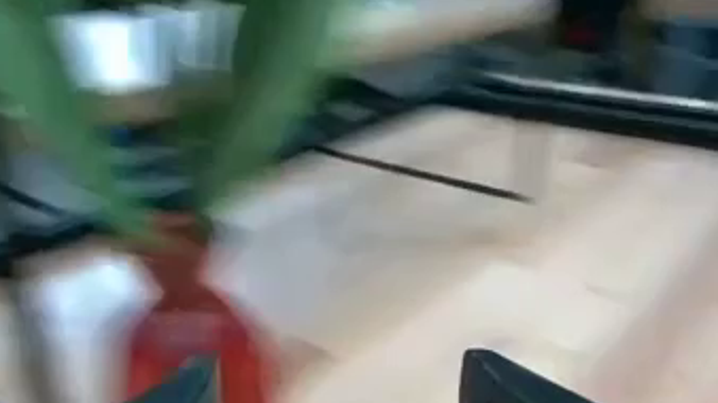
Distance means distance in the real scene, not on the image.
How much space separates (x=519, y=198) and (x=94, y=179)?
430mm

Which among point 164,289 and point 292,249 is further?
point 292,249

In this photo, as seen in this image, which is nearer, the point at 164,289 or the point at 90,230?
the point at 164,289

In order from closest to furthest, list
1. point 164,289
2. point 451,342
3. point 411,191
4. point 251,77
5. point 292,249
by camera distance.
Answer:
1. point 251,77
2. point 164,289
3. point 451,342
4. point 292,249
5. point 411,191

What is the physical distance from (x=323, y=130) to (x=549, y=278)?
0.31 metres

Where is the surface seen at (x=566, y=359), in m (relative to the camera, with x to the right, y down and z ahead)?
(0.102, 0.079, 0.348)

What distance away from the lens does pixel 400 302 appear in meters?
0.40

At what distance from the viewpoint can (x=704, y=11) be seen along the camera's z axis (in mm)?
1831

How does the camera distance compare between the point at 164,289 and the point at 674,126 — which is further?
the point at 674,126

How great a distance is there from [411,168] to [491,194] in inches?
3.39

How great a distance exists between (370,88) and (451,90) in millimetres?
119

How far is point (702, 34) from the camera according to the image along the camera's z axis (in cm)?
189.3

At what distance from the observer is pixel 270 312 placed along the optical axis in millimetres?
383

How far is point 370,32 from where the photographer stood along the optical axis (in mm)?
356

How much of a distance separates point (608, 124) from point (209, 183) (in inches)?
24.10

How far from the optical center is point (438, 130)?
0.73 meters

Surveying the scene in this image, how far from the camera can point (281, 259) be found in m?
0.45

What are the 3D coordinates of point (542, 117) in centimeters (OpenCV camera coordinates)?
(19.2, -8.7, 76.5)

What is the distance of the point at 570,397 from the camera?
88 millimetres

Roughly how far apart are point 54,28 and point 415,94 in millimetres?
663

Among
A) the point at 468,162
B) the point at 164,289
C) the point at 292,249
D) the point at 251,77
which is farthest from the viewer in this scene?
the point at 468,162

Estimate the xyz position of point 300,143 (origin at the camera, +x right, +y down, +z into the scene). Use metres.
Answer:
(-0.056, -0.054, 0.650)

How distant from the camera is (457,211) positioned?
20.89 inches
